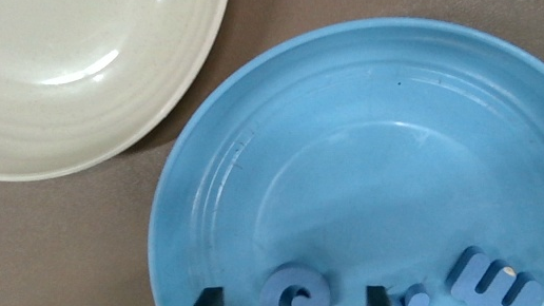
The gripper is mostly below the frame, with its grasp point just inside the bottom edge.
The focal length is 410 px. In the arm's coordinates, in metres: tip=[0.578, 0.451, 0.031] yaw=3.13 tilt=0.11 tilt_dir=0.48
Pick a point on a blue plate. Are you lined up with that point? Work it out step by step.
Blue plate: at (373, 149)
Where the gripper would land: (302, 276)
Error right in the image ~ 0.032 m
Error up in the image ~ 0.059 m
Image right, in the arm's axes = (cos(yaw), sin(yaw)) = (cos(3.13), sin(3.13)) = (-1.000, 0.012)
Image up, in the arm's axes = (-sin(yaw), cos(yaw)) = (-0.012, -1.000)
Move = error right * image right + error up * image up = 0.032 * (-1.000, 0.012) + 0.059 * (-0.012, -1.000) = (-0.033, -0.059) m
New position = tip + move = (0.578, 0.451) + (-0.033, -0.059) = (0.545, 0.392) m
Length of the move = sqrt((-0.033)**2 + (-0.059)**2) = 0.068 m
Lined up (within 0.02 m)? 0.068 >= 0.02, so no
